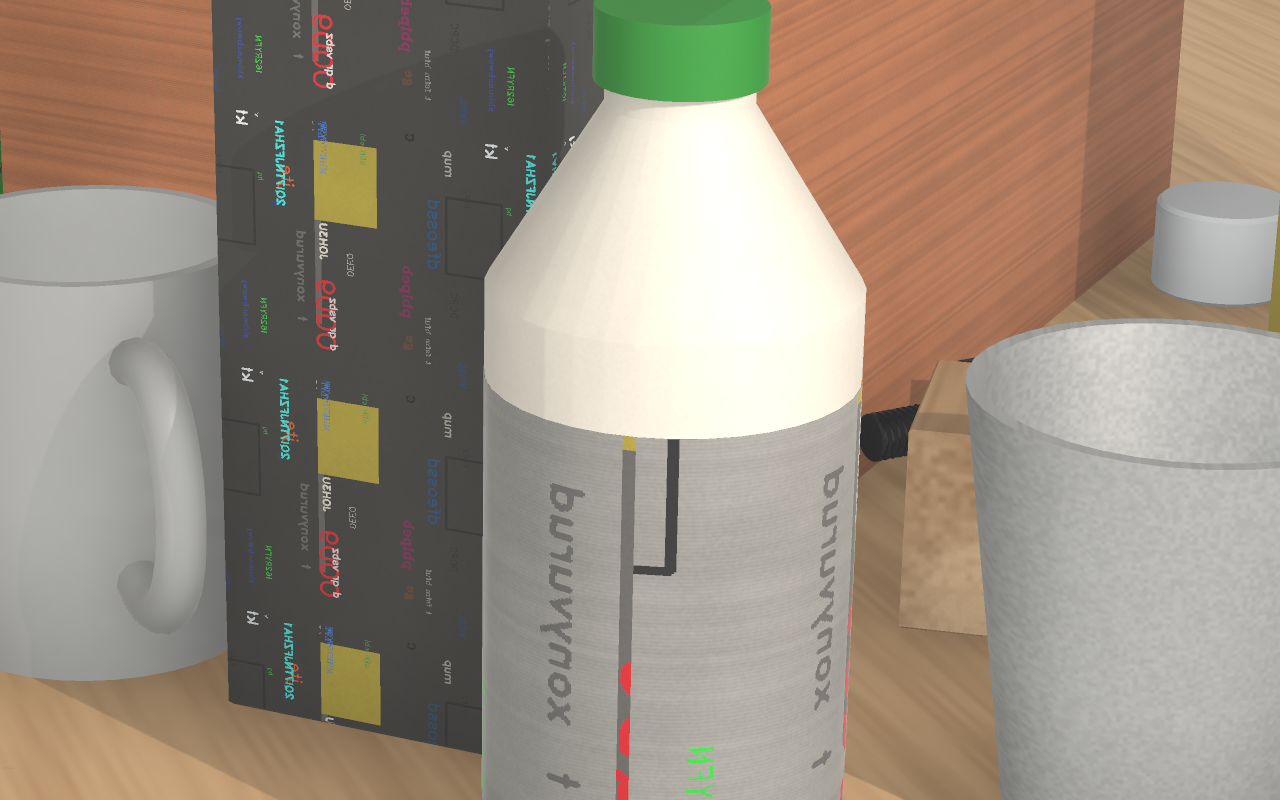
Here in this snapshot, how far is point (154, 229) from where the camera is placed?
28.63 inches

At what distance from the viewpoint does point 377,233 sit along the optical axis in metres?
0.636

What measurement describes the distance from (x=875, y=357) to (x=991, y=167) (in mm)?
78

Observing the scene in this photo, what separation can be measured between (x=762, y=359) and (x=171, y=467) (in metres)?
0.142

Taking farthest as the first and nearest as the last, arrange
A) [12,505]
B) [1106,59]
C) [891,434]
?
[1106,59] → [891,434] → [12,505]

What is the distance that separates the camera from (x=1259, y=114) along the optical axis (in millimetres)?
1122

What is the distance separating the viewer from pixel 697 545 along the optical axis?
56.7 centimetres

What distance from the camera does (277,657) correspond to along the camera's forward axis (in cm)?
67.6

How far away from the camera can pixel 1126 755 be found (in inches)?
23.88

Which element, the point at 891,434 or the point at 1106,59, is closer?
the point at 891,434

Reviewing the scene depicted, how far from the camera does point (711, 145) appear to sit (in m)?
0.562

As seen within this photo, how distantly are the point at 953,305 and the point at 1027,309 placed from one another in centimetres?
5.9

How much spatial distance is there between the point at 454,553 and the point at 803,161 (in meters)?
0.142

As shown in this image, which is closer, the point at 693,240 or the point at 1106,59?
the point at 693,240

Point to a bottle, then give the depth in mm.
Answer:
(671, 442), 560 mm

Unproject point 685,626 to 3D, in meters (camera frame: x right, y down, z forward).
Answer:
(0.008, 0.038, 0.572)

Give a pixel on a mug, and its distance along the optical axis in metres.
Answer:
(102,429), 0.675 metres

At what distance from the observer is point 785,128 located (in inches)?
28.74

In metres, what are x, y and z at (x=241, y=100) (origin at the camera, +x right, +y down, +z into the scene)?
(-0.075, -0.057, 0.638)
